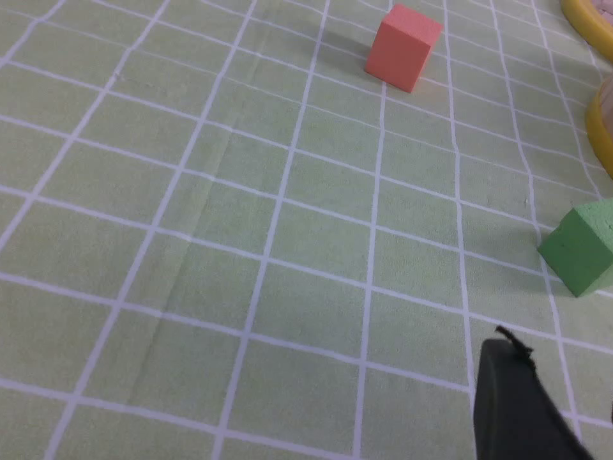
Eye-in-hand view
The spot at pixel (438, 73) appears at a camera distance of 16.1 inches.
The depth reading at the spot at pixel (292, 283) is 9.8 inches.
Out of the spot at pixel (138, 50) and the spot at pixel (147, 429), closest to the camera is the spot at pixel (147, 429).
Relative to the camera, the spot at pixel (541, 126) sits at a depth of 15.7 inches.
